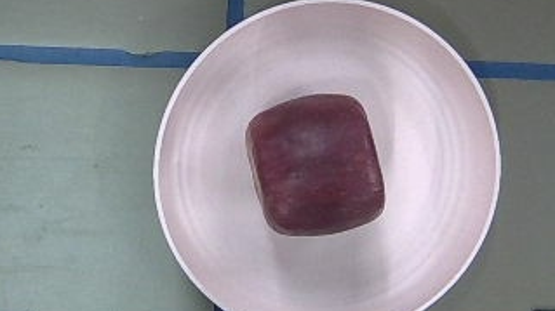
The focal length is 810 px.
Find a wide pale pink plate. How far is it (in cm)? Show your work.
Location: (352, 284)
Edge pixels: (204, 292), (450, 47)
Span in the image = sqrt((450 - 204)^2 + (292 - 47)^2) = 347 px
Actual span: about 19.4 cm
Depth = focal length * actual span / span in the image = 810 * 19.4 / 347 = 45.3 cm
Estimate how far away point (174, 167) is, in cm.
46.2
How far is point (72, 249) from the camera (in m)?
0.482
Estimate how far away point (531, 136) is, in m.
0.484
